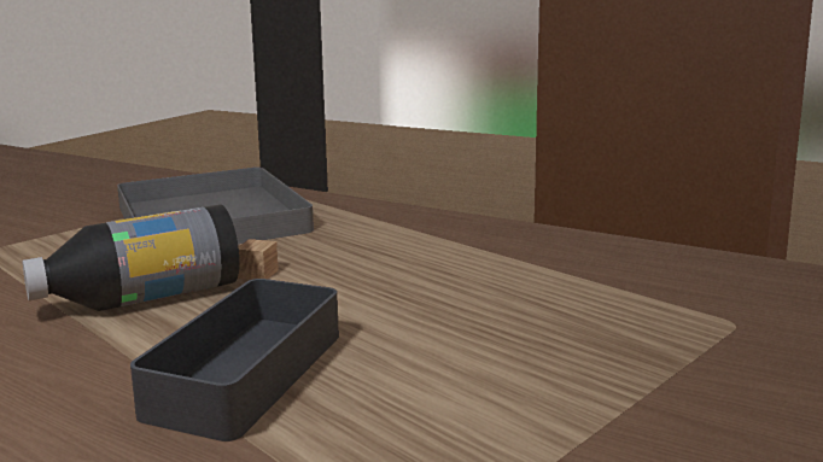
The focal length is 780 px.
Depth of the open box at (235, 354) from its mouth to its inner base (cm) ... 3.1 centimetres
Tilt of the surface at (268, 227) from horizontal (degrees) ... 90 degrees
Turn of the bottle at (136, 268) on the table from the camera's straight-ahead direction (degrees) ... 59 degrees
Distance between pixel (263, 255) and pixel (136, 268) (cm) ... 10.7 centimetres
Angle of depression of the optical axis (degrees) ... 18 degrees
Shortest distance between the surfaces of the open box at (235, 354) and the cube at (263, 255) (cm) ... 7.9 centimetres
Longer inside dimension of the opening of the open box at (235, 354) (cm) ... 13.8 centimetres
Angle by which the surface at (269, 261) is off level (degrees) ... 90 degrees
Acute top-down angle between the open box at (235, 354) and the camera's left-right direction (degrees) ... 71 degrees
